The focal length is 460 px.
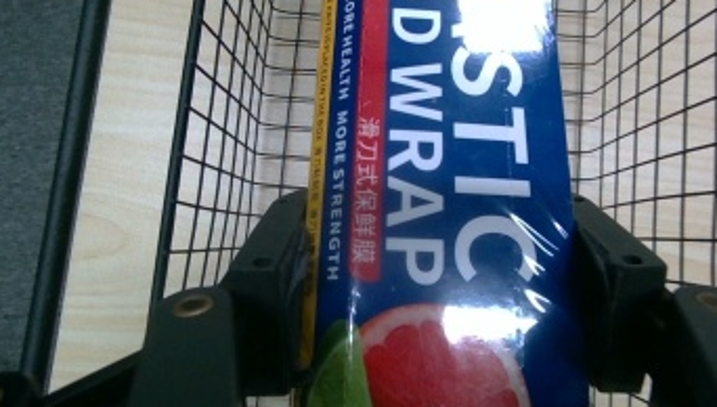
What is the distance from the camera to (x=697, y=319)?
62mm

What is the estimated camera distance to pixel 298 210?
0.09 meters

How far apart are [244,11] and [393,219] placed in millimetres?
156

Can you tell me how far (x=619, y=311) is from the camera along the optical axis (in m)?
0.07

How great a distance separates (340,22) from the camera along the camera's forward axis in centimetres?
9.3

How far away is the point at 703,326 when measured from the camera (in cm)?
6.0

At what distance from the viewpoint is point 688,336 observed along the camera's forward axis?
60mm

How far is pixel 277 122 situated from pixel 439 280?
0.450ft

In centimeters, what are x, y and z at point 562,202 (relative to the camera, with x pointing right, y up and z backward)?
(3.7, 0.0, -8.0)

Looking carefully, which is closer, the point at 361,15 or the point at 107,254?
the point at 361,15

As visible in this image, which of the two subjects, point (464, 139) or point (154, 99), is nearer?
point (464, 139)

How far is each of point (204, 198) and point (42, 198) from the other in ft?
2.56

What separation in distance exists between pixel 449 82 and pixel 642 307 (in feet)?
0.17

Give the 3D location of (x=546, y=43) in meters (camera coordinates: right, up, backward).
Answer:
(0.038, 0.032, -0.088)

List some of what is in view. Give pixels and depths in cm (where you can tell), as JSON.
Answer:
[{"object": "black wire basket", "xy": [223, 99]}, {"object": "blue plastic wrap box", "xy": [443, 175], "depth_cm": 8.1}]

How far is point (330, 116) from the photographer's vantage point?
3.50 inches

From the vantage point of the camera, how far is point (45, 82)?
811 millimetres

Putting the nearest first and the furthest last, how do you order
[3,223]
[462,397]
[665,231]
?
[462,397], [665,231], [3,223]
